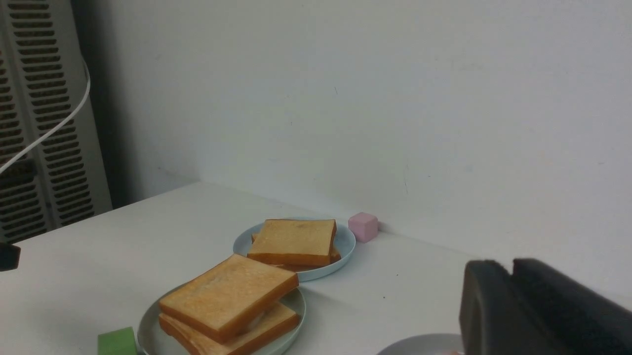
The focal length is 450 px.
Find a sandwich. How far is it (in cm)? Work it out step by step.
Pixel: (293, 242)
Edges: (253, 243), (333, 243)
Span in the image = 333 - 253 = 80 px
True span ≈ 11.6 cm
Depth = focal length · true span / span in the image = 450 · 11.6 / 80 = 65.2 cm
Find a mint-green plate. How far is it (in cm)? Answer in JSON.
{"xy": [159, 338], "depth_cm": 50.5}
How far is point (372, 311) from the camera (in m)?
0.543
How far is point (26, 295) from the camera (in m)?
0.614
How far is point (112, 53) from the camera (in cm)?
109.6
